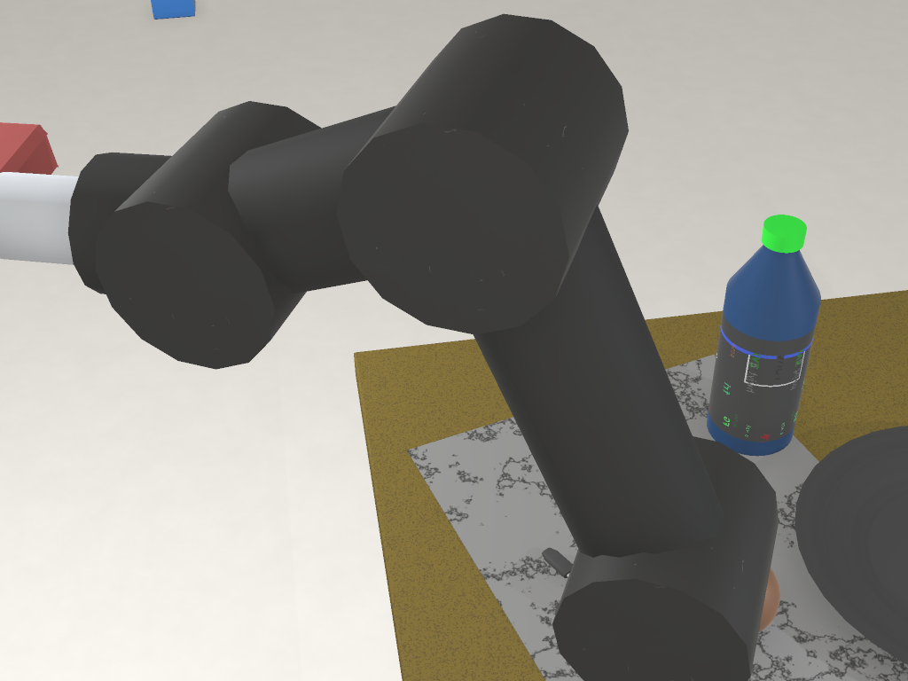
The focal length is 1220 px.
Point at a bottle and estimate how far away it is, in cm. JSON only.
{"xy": [764, 343], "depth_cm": 89.0}
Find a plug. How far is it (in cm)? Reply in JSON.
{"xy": [558, 561], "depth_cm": 86.7}
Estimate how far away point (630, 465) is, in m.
0.54
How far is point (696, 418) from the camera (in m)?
0.99
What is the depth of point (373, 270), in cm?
49.1
